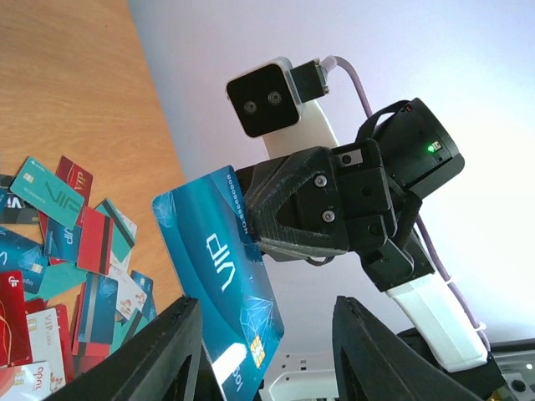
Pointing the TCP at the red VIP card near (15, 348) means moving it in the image down.
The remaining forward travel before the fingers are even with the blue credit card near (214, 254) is 2.7 centimeters.
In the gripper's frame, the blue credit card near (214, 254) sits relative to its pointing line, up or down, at 0.2 centimeters up.
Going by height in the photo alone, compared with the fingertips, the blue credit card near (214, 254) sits higher.
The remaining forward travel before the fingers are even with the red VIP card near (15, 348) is 14.2 centimeters.
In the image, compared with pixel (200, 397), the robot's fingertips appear higher.
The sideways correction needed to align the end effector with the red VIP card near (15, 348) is 24.2 centimeters to the left.
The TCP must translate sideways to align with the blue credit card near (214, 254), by 1.9 centimeters to the left.
